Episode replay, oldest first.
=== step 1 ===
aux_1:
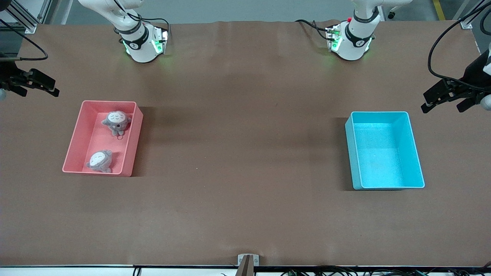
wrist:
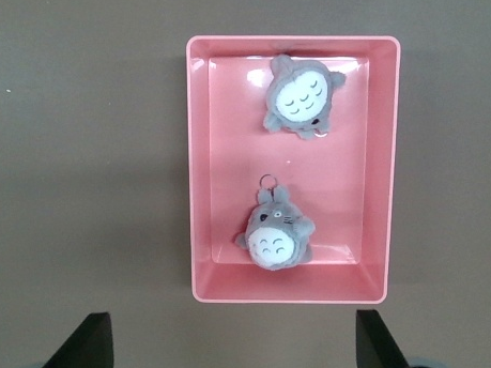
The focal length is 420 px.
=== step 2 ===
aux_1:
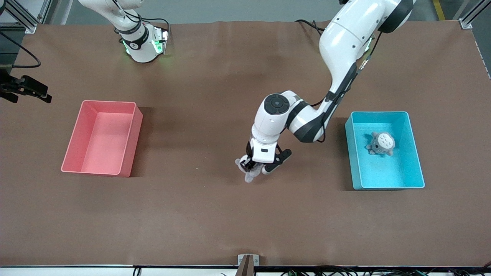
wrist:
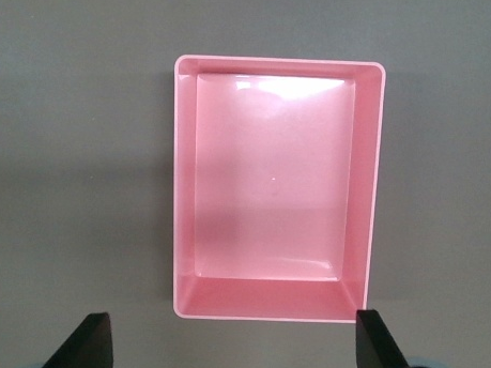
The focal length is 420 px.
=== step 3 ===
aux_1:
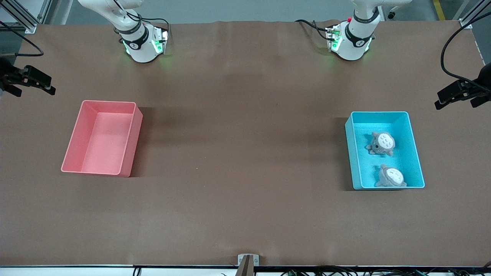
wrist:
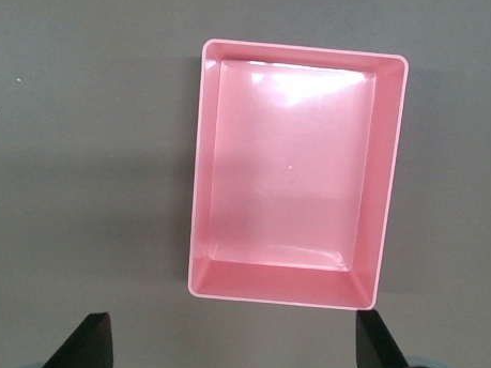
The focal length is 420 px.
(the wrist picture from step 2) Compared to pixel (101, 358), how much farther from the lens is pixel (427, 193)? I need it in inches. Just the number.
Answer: 17.4
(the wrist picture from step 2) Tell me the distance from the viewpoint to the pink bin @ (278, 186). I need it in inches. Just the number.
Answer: 23.3
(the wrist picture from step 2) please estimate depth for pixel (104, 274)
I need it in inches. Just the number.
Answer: 24.7
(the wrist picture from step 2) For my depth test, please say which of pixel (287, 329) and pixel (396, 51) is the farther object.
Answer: pixel (287, 329)
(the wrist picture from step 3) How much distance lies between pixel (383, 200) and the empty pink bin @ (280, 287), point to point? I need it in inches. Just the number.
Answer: 7.1
